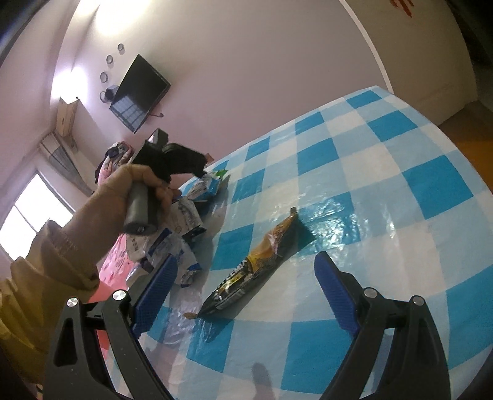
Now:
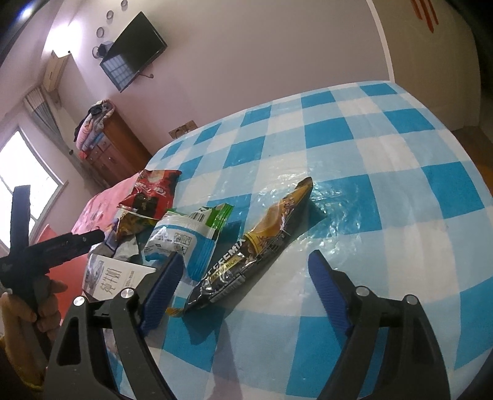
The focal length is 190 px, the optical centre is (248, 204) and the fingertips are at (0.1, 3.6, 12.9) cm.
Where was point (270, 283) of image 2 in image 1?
[266, 296]
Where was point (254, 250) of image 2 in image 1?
[252, 269]
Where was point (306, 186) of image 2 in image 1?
[292, 213]
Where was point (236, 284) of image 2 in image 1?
[237, 296]
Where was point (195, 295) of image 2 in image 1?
[206, 303]
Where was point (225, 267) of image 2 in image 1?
[230, 282]
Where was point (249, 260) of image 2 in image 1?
[248, 277]
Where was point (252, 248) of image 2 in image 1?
[251, 267]
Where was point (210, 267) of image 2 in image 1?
[220, 283]
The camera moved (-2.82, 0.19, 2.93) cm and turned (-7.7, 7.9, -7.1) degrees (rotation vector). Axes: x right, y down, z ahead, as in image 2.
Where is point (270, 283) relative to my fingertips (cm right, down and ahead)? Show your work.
Same point in image 1: (266, 296)
Lens distortion: small
With the camera's turn undone = (266, 296) rotated by (7.7, -7.9, 7.1) degrees = (230, 266)
Disparity in x = 230 − 270 = -40 px
Pixels from centre = 230 − 248 = -18 px
Depth = (focal length × move right − pixels from centre × move ahead) ÷ disparity = (190 × (-2.82) − (-18) × 2.93) ÷ (-40) = (-535.8 − (-52.74)) ÷ (-40) = -483.06 ÷ (-40) = 12.1 cm
Right of the camera ≈ 1.5 cm
Down from the camera ≈ 5.4 cm
From the fingertips = (right, down, depth) − fingertips = (1.5, 5.4, 12.1) − (0.1, 3.6, 12.9) = (1.4, 1.8, -0.8) cm
Would closing now pinch that exact spot? maybe
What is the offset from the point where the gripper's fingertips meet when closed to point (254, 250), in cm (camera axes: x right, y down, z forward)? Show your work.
Same point in image 1: (252, 269)
Lens distortion: small
With the camera's turn undone = (252, 269) rotated by (7.7, -7.9, 7.1) degrees = (220, 240)
Disparity in x = 220 − 254 = -34 px
Pixels from centre = 220 − 248 = -28 px
Depth = (focal length × move right − pixels from centre × move ahead) ÷ disparity = (190 × (-2.82) − (-28) × 2.93) ÷ (-34) = (-535.8 − (-82.04)) ÷ (-34) = -453.76 ÷ (-34) = 13.3 cm
Right of the camera ≈ 0.4 cm
Down from the camera ≈ 3.4 cm
From the fingertips = (right, down, depth) − fingertips = (0.4, 3.4, 13.3) − (0.1, 3.6, 12.9) = (0.3, -0.2, 0.4) cm
Would closing now pinch that exact spot? maybe
